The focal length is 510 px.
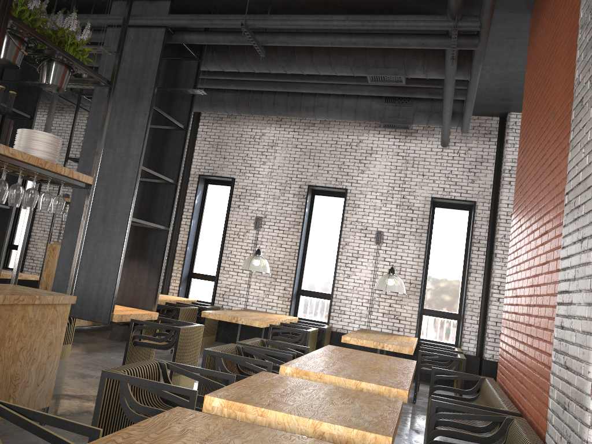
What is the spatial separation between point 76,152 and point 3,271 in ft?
10.5

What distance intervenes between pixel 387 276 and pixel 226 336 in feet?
12.5

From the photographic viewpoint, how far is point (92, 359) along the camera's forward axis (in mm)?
6797

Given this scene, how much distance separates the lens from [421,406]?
6.99 m

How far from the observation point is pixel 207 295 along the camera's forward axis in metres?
10.8

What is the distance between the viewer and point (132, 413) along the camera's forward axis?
123 inches

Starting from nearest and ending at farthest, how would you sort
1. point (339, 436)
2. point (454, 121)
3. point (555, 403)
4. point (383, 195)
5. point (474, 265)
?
point (339, 436)
point (555, 403)
point (454, 121)
point (474, 265)
point (383, 195)

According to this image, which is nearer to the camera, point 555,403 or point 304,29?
point 555,403

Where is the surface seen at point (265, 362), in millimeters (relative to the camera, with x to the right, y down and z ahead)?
(-257, 1283, 4346)

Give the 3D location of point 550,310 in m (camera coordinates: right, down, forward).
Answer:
(1.71, 0.66, 3.44)

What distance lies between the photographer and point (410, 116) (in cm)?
842

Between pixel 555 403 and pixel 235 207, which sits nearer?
pixel 555 403

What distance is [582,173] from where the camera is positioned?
291 centimetres

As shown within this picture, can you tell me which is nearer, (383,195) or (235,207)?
(383,195)

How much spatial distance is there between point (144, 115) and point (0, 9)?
282cm

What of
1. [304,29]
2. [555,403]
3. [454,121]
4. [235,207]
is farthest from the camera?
[235,207]

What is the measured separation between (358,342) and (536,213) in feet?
11.9

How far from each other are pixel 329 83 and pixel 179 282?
17.2ft

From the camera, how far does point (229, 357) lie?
4433 millimetres

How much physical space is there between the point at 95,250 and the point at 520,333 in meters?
4.58

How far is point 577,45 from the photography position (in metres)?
3.53

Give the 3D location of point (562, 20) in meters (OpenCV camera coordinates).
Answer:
(2.17, -1.56, 4.18)

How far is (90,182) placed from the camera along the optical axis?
4.31 meters
